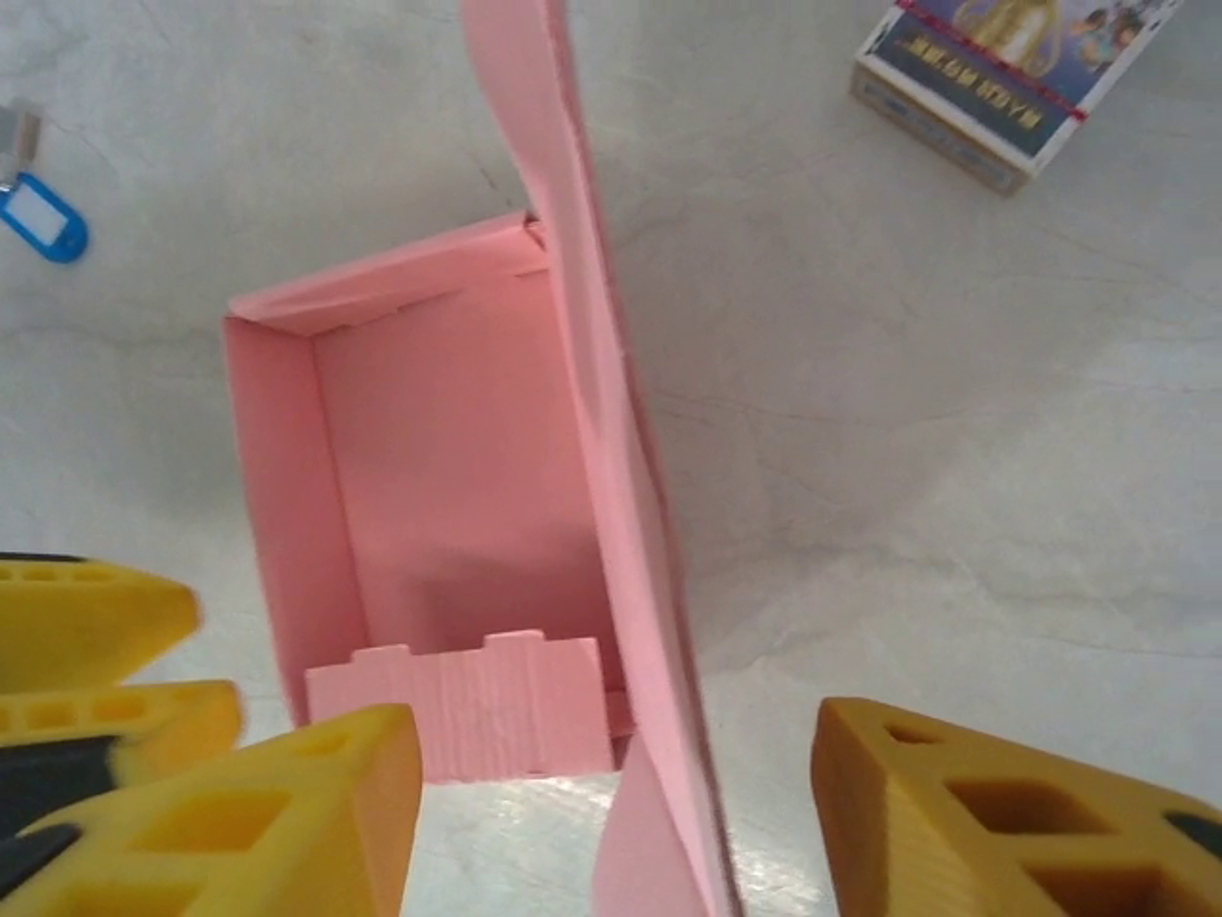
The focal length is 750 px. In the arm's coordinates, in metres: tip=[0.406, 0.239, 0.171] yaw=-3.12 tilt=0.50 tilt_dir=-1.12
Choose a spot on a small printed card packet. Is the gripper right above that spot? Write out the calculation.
Small printed card packet: at (1012, 77)
Spot straight below the gripper: (720, 566)
Gap right in the image ≈ 0.082 m
Gap up in the image ≈ 0.135 m
Image right, in the arm's axes = (cos(yaw), sin(yaw)) = (cos(-3.12), sin(-3.12)) = (-1.000, -0.022)
Image up, in the arm's axes = (-sin(yaw), cos(yaw)) = (0.022, -1.000)
Move = gap right × image right + gap up × image up = 0.082 × (-1.000, -0.022) + 0.135 × (0.022, -1.000) = (-0.079, -0.137) m
Target = tip + move = (0.406, 0.239) + (-0.079, -0.137) = (0.327, 0.102) m
Distance to move = √((-0.079)² + (-0.137)²) = 0.158 m
Lined up (within 0.02 m)? 0.158 ≥ 0.02, so no
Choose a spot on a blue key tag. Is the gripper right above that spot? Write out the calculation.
Blue key tag: at (39, 214)
Spot straight below the gripper: (720, 566)
Gap right in the image ≈ -0.274 m
Gap up in the image ≈ 0.140 m
Image right, in the arm's axes = (cos(yaw), sin(yaw)) = (cos(-3.12), sin(-3.12)) = (-1.000, -0.022)
Image up, in the arm's axes = (-sin(yaw), cos(yaw)) = (0.022, -1.000)
Move = gap right × image right + gap up × image up = -0.274 × (-1.000, -0.022) + 0.140 × (0.022, -1.000) = (0.277, -0.134) m
Target = tip + move = (0.406, 0.239) + (0.277, -0.134) = (0.683, 0.105) m
Distance to move = √(0.277² + (-0.134)²) = 0.308 m
Lined up (within 0.02 m)? 0.308 ≥ 0.02, so no
